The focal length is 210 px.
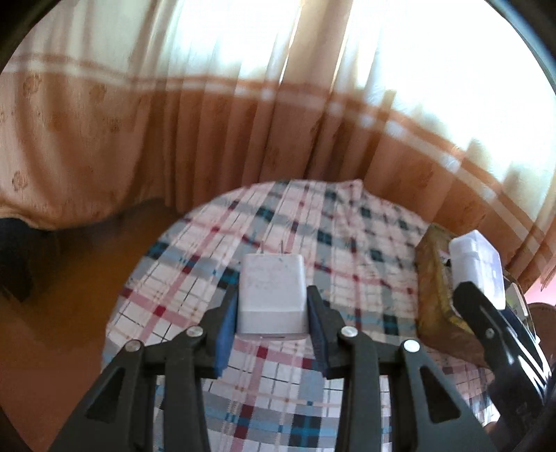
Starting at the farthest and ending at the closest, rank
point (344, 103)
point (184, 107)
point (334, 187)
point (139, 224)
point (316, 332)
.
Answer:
1. point (139, 224)
2. point (184, 107)
3. point (344, 103)
4. point (334, 187)
5. point (316, 332)

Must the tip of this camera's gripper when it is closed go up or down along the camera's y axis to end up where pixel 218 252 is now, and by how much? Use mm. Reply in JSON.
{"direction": "up", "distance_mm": 21}

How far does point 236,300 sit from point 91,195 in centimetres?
95.3

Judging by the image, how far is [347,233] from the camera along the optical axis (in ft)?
0.900

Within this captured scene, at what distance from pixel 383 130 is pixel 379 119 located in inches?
1.22

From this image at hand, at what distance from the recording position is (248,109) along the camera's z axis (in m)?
0.584

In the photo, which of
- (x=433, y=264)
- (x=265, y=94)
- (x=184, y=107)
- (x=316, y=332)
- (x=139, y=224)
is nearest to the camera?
(x=316, y=332)

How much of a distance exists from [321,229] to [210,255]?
0.149 metres

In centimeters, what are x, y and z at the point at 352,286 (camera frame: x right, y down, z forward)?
(8.6, 5.1, 21.1)

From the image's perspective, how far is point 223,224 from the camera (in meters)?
0.230

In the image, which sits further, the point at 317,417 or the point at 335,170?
the point at 335,170

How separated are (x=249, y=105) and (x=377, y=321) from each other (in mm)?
660

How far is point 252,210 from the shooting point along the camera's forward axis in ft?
0.855

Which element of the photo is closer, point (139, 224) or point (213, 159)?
point (213, 159)

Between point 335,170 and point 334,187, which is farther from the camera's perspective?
point 335,170

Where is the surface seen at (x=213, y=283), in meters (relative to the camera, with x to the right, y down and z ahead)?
(-0.049, 0.038, 0.172)

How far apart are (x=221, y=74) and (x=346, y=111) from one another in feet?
1.491

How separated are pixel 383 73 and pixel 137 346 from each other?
60.6 centimetres

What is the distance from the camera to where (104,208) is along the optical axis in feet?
2.477

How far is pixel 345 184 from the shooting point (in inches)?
14.63

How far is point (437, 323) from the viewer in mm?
151

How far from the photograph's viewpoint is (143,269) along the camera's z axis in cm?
16.0

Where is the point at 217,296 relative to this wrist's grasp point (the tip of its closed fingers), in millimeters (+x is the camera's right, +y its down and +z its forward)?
(-44, 13, 34)

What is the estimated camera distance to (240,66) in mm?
521

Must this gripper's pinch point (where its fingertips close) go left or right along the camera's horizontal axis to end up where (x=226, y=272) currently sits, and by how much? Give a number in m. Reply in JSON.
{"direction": "left", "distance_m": 0.040}

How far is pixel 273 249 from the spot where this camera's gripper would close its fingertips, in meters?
0.096

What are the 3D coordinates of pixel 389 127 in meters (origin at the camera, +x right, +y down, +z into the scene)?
(0.273, -0.256, 0.390)
